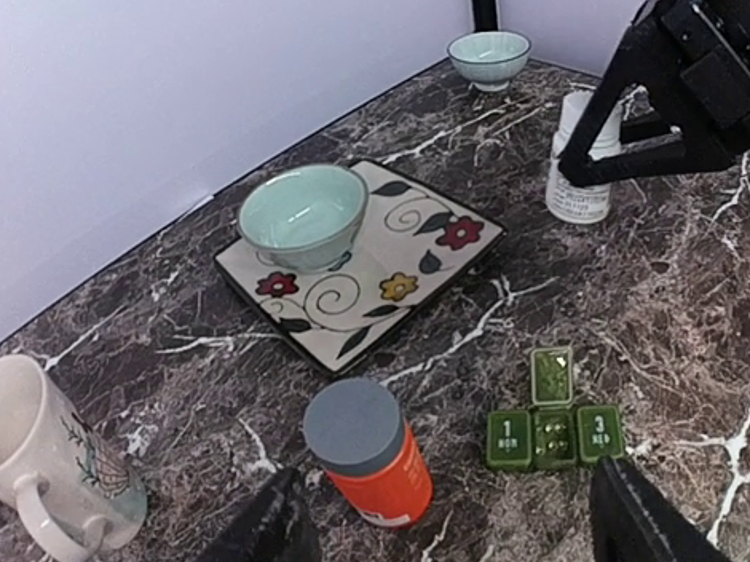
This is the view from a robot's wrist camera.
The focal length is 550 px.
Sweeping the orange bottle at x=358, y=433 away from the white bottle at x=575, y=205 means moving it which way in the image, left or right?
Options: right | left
left
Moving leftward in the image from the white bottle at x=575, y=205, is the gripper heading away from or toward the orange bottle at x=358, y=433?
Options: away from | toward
toward
